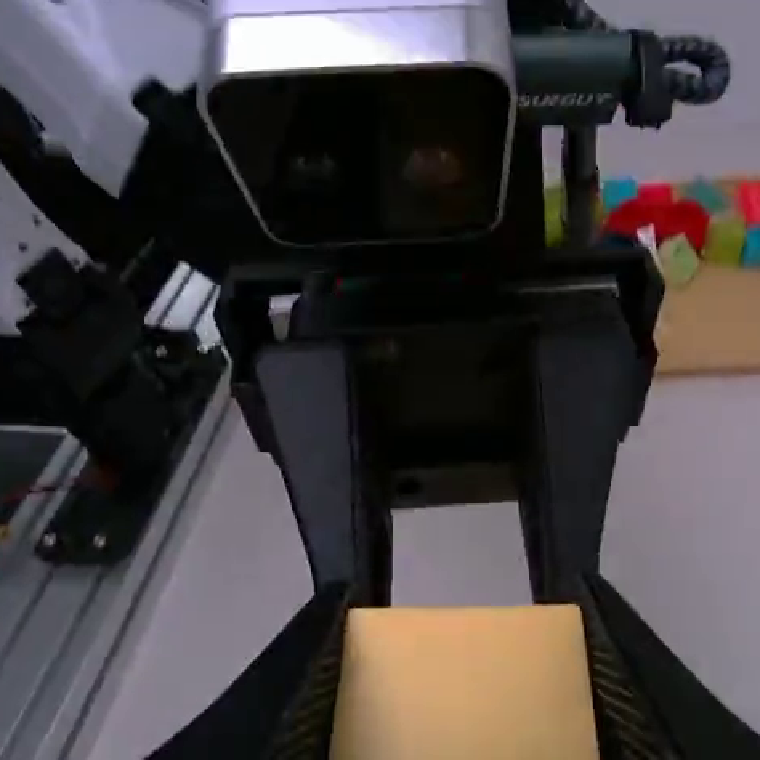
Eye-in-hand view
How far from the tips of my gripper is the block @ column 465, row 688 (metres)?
Close to 0.013 m.
